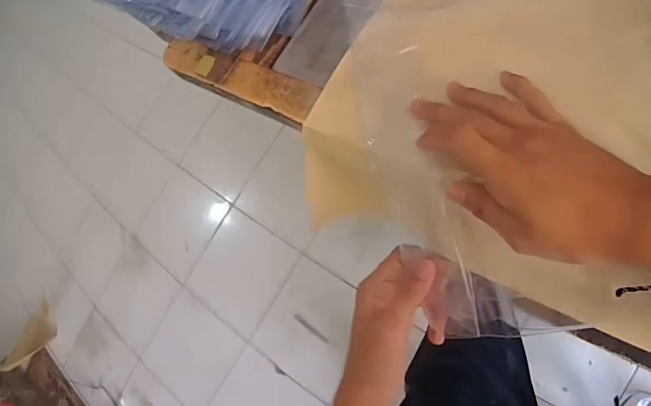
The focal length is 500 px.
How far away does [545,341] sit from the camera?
1.009m

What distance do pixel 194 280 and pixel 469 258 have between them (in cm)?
123.2

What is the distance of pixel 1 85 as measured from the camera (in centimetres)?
229.6

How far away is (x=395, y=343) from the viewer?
338 millimetres

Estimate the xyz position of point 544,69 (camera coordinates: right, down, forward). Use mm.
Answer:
(155, -94, 318)

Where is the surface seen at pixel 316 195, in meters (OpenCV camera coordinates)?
(-0.007, -0.006, 0.406)

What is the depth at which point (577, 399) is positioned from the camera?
0.947 meters

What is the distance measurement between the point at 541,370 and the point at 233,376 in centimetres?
79.0

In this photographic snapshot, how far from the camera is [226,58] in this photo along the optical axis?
0.449m

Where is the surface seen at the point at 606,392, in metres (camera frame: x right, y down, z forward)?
(0.602, 0.432, 0.907)

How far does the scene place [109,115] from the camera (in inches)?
70.73

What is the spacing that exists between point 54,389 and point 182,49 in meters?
1.521

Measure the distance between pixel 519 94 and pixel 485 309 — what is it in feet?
0.507

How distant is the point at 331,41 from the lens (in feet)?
1.325

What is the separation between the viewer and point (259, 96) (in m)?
0.424

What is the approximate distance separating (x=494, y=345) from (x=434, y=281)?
0.306 meters

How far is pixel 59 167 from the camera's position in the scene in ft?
6.044
